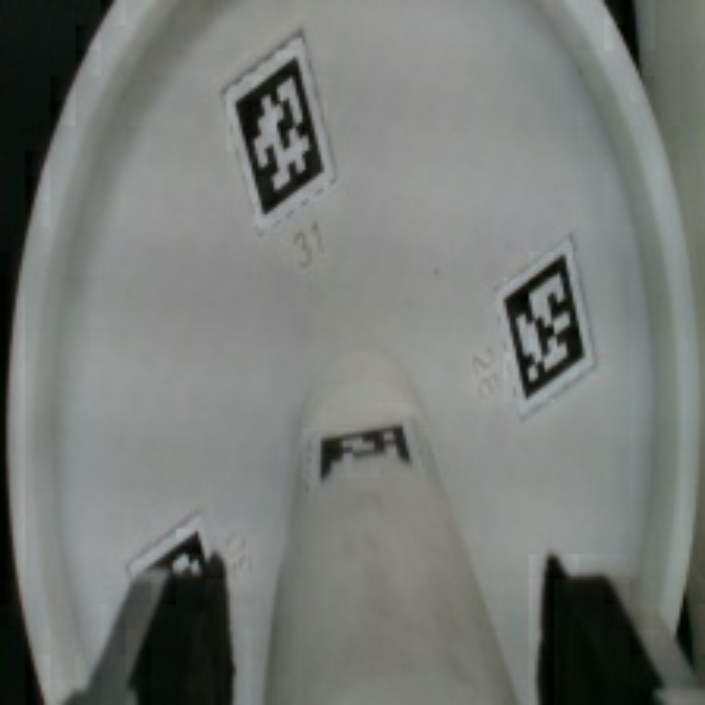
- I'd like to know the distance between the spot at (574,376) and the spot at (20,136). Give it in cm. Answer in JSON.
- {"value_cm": 17.4}
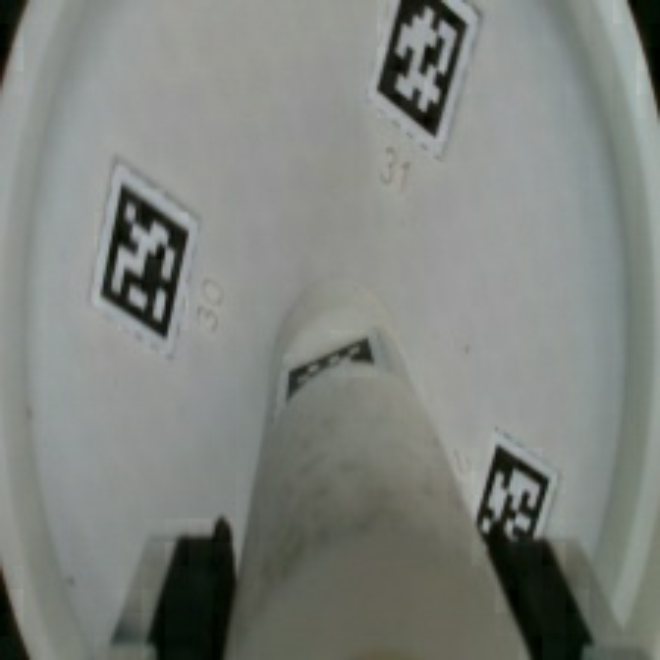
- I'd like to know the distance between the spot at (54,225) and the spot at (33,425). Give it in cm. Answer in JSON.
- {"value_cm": 3.6}
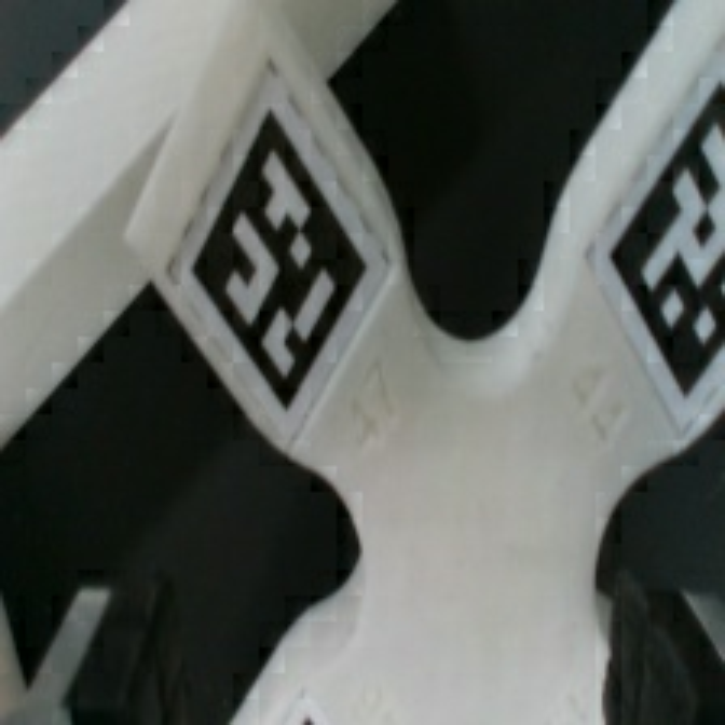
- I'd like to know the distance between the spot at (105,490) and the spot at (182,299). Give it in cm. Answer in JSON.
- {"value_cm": 6.8}
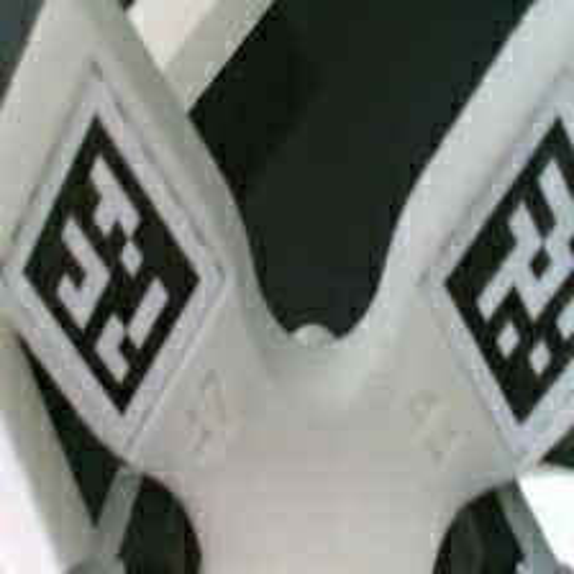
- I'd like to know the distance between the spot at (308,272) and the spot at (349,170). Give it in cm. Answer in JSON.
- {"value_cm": 3.3}
